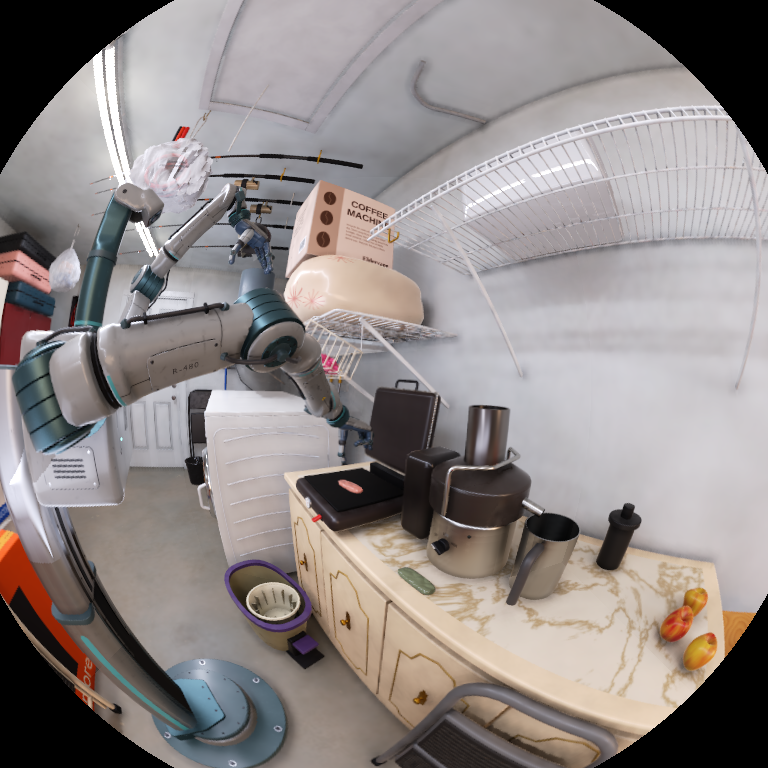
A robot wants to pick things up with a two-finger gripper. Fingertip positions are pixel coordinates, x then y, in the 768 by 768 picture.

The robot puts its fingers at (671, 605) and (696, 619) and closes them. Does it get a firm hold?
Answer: No

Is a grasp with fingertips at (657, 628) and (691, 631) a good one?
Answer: Yes

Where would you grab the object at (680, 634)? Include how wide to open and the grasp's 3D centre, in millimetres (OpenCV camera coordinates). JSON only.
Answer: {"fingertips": [[661, 617], [688, 636]], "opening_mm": 83, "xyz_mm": [496, 415, 87]}

